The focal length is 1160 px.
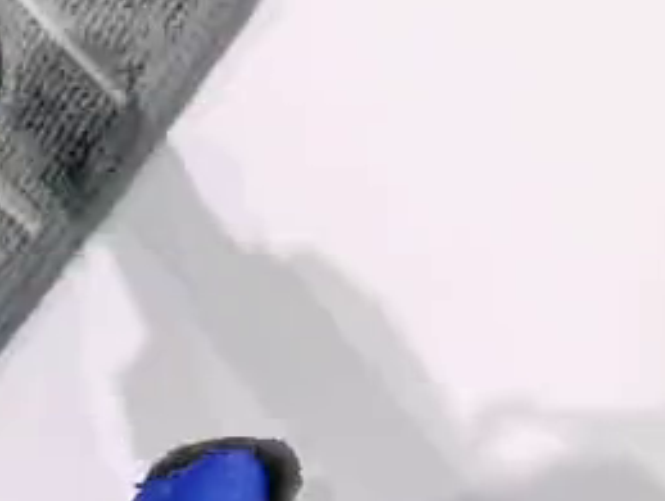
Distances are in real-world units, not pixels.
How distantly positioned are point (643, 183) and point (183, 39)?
61mm

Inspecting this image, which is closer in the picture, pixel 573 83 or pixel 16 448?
pixel 573 83

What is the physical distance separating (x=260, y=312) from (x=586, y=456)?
4.7 centimetres

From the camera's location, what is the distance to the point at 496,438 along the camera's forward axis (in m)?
0.150

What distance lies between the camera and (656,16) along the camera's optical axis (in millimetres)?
133

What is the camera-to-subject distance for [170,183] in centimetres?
15.9

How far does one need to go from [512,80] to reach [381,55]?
17 millimetres

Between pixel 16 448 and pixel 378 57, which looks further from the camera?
pixel 16 448

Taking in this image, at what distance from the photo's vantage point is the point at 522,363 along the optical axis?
147 millimetres

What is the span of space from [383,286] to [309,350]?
14 millimetres

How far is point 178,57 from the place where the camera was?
152mm

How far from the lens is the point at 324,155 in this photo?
15.0 cm

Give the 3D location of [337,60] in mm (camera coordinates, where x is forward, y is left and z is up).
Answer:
(147, -1, 24)

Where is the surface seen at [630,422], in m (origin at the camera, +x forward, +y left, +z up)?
(0.144, -0.037, -0.022)

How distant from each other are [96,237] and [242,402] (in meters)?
0.031

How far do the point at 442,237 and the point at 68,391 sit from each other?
64 millimetres

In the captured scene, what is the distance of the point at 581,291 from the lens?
0.468ft

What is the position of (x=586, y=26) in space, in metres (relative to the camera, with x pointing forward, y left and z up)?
(0.136, -0.029, 0.026)

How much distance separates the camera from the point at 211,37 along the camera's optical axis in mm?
151

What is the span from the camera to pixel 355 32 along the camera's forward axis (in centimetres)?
14.5
